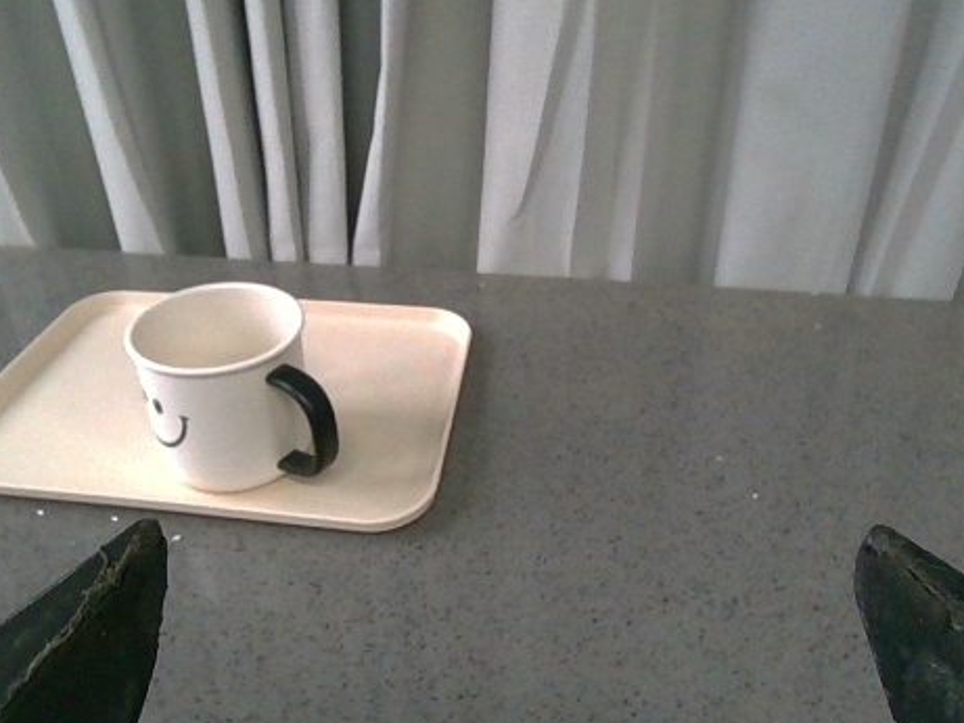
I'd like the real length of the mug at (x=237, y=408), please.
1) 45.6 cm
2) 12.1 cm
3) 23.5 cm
2

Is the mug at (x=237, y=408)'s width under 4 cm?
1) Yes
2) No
2

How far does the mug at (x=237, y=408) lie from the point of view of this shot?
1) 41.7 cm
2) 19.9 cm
1

